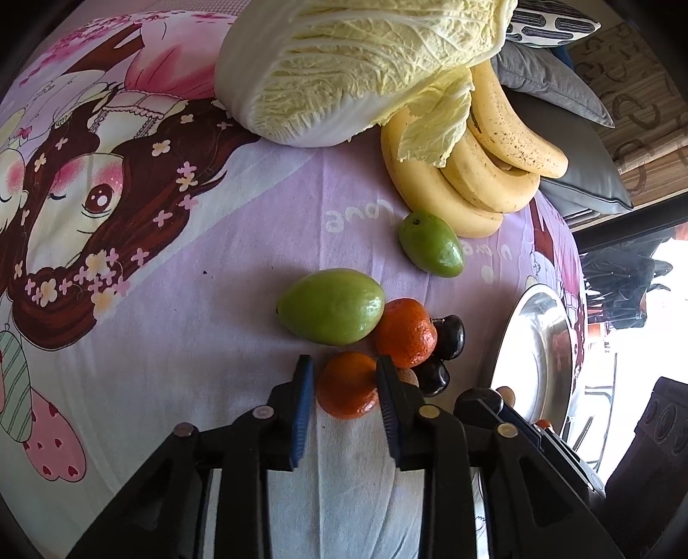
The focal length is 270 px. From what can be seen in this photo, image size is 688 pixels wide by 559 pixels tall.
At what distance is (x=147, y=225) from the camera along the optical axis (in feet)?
0.367

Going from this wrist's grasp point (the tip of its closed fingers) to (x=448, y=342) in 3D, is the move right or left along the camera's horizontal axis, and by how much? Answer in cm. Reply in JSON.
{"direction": "right", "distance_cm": 6.9}

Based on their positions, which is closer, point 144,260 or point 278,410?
point 278,410

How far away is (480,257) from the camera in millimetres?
220

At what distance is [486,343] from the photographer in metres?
0.206

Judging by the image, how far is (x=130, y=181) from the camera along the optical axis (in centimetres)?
10.7

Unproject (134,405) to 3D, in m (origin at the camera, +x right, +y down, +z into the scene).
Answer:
(-0.107, 0.056, 0.096)

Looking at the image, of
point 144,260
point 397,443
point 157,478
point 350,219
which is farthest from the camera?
point 350,219

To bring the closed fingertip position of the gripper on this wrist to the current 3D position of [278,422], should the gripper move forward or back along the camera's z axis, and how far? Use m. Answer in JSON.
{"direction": "back", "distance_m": 0.050}

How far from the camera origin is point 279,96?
98 millimetres

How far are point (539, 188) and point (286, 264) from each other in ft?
1.649

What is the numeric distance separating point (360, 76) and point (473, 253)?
185 millimetres

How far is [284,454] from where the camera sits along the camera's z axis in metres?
0.068

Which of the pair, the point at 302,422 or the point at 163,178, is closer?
the point at 302,422

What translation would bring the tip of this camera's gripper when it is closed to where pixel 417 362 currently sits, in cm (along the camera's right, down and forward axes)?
(4.4, 0.4, 1.6)

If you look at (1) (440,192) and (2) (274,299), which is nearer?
(2) (274,299)

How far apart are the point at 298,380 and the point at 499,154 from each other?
0.201 meters

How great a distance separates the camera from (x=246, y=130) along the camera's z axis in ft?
0.472

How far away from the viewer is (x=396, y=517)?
143 millimetres

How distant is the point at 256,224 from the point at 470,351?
0.185 metres

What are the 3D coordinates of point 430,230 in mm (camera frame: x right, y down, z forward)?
(56, -42, 160)

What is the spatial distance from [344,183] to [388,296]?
8.1cm

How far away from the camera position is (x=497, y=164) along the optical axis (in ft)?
0.559

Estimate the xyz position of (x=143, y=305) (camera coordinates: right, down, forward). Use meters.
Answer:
(-0.102, 0.005, 0.107)

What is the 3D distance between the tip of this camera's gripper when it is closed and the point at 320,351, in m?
0.019

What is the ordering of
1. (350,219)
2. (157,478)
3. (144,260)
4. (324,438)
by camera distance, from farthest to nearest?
(350,219), (324,438), (144,260), (157,478)

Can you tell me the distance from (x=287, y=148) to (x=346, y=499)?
0.234m
